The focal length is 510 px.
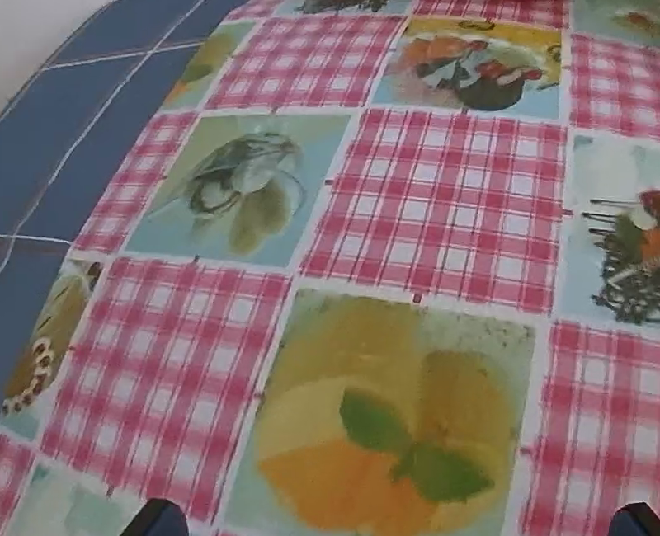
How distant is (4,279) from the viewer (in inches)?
12.61

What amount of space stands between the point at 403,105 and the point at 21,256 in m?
0.286

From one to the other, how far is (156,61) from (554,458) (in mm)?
446

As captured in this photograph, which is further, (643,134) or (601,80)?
(601,80)

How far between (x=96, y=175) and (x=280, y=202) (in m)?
0.167

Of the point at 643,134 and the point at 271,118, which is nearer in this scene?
the point at 643,134

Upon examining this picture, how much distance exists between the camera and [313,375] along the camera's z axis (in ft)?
0.726

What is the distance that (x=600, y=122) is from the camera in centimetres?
26.1

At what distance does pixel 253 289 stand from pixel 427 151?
0.401 feet

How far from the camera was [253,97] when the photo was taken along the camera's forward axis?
1.127 ft

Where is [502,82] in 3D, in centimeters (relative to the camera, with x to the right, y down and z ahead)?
(10.5, -12.1, 29.5)

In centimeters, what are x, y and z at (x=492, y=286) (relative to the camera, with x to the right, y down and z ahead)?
(7.4, 0.8, 22.4)

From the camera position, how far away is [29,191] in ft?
1.217

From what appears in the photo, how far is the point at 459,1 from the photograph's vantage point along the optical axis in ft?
1.234

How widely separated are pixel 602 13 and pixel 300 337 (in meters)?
0.354

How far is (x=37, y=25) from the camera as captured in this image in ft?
2.138

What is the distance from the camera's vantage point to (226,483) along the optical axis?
7.99 inches

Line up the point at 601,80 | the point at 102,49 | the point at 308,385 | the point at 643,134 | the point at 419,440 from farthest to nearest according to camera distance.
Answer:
1. the point at 102,49
2. the point at 601,80
3. the point at 643,134
4. the point at 308,385
5. the point at 419,440

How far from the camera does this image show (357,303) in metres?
0.235

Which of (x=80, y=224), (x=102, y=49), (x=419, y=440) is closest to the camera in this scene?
(x=419, y=440)

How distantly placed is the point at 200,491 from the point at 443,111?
0.805ft

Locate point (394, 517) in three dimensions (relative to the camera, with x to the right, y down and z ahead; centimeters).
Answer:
(2.4, 9.7, 17.9)

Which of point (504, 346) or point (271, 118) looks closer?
point (504, 346)
